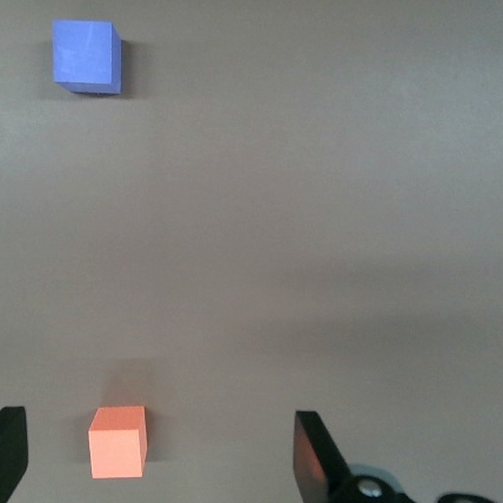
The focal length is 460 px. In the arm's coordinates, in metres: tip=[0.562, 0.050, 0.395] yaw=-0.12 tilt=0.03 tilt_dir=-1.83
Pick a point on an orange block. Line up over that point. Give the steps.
Orange block: pixel (116, 428)
Going straight down, the gripper lands at: (183, 253)
Error right in the image ≈ -0.083 m
Error up in the image ≈ -0.203 m
Image right, in the arm's axes = (cos(yaw), sin(yaw)) = (cos(-0.12), sin(-0.12)) = (0.993, -0.120)
Image up, in the arm's axes = (-sin(yaw), cos(yaw)) = (0.120, 0.993)
Move = error right × image right + error up × image up = -0.083 × (0.993, -0.120) + (-0.203) × (0.120, 0.993) = (-0.107, -0.192) m
Goal = tip + move = (0.562, 0.050) + (-0.107, -0.192) = (0.455, -0.142) m
Length of the move = √((-0.107)² + (-0.192)²) = 0.220 m
Lined up already (within 0.02 m)? 0.220 ≥ 0.02, so no
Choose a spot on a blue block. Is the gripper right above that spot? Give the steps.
Blue block: pixel (86, 45)
Going straight down, the gripper lands at: (183, 253)
Error right in the image ≈ -0.094 m
Error up in the image ≈ 0.225 m
Image right, in the arm's axes = (cos(yaw), sin(yaw)) = (cos(-0.12), sin(-0.12)) = (0.993, -0.120)
Image up, in the arm's axes = (-sin(yaw), cos(yaw)) = (0.120, 0.993)
Move = error right × image right + error up × image up = -0.094 × (0.993, -0.120) + 0.225 × (0.120, 0.993) = (-0.066, 0.235) m
Goal = tip + move = (0.562, 0.050) + (-0.066, 0.235) = (0.496, 0.285) m
Length of the move = √((-0.066)² + 0.235²) = 0.244 m
Lined up (within 0.02 m)? 0.244 ≥ 0.02, so no
